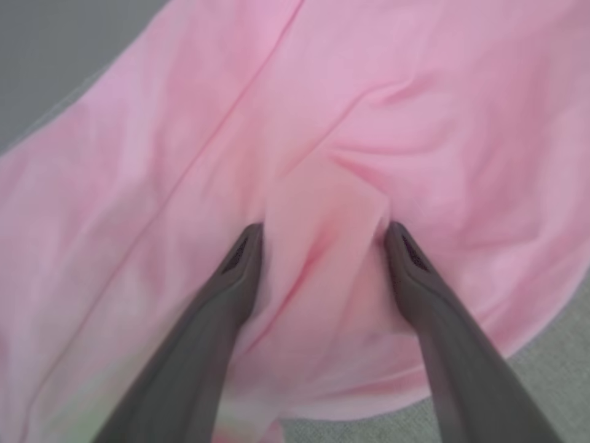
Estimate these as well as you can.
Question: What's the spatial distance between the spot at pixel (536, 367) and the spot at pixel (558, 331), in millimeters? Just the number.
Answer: 20

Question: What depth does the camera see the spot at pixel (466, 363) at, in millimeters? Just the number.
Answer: 61

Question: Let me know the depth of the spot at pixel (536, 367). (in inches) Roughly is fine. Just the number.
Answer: 5

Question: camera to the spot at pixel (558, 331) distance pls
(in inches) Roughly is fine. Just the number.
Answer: 5

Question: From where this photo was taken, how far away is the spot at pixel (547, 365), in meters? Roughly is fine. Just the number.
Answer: 0.13

